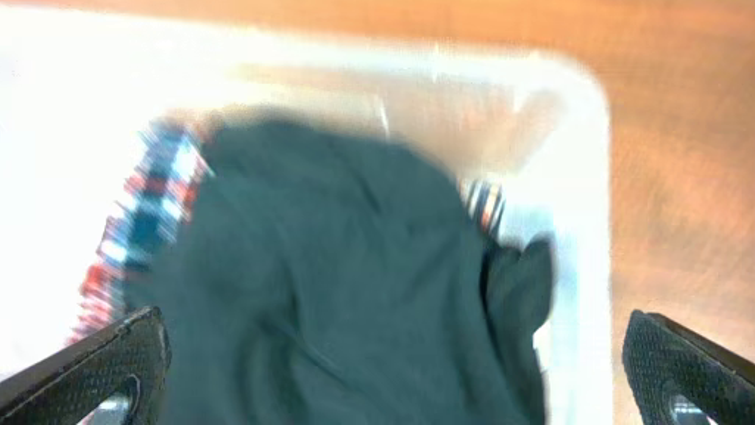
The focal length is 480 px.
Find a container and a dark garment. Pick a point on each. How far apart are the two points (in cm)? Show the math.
Container: pixel (80, 72), depth ≈ 25.8 cm
Dark garment: pixel (355, 313), depth ≈ 23.5 cm
Difference across the image ≈ 19.7 cm
Depth difference = 25.8 − 23.5 = 2.3 cm
Straight-line distance = √(difference across the image² + depth difference²) = √(19.7² + 2.3²) = 19.8 cm
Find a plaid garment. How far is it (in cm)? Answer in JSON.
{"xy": [155, 202], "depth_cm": 26.9}
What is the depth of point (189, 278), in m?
0.233
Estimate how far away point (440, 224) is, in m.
0.250
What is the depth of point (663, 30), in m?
0.378
